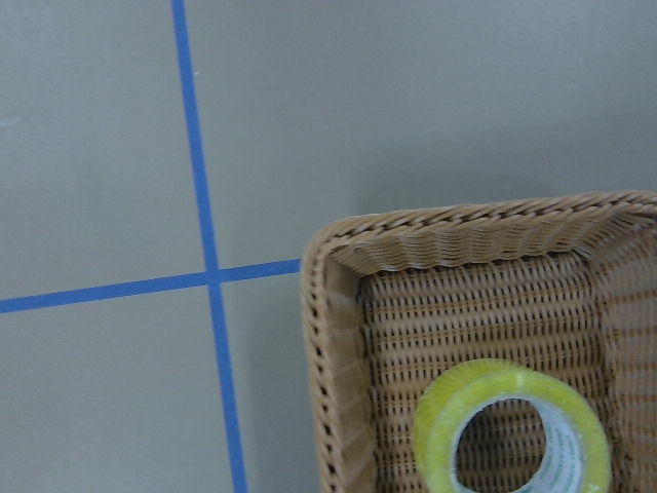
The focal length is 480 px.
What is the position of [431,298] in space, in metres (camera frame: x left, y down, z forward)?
(-0.076, 0.037, 0.351)

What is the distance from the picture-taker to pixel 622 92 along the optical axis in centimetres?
37.7

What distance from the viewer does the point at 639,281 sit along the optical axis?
1.055ft

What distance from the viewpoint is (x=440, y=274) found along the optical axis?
13.95 inches

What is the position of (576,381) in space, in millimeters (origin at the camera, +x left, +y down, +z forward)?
(-181, 97, 347)

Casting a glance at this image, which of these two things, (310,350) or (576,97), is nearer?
(310,350)

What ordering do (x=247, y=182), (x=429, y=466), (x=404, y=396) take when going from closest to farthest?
(x=429, y=466) < (x=404, y=396) < (x=247, y=182)

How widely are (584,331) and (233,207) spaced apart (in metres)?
0.277

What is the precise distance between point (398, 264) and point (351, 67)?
6.45 inches

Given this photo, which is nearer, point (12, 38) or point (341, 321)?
point (341, 321)

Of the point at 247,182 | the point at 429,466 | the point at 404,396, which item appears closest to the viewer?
the point at 429,466

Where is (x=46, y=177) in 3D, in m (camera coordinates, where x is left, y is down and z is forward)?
(0.222, -0.056, 0.374)

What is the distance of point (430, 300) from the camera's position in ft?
1.150

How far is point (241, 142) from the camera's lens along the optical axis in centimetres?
37.6

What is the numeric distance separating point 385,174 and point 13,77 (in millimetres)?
308

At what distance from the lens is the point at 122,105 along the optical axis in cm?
37.9

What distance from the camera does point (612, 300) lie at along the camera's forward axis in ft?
1.114

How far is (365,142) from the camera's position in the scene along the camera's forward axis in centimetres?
37.5

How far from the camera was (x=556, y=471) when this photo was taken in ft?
1.034

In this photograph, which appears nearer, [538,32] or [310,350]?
[310,350]

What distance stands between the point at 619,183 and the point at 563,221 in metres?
0.106

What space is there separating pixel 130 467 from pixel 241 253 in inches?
7.06

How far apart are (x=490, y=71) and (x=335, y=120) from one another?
0.130 metres
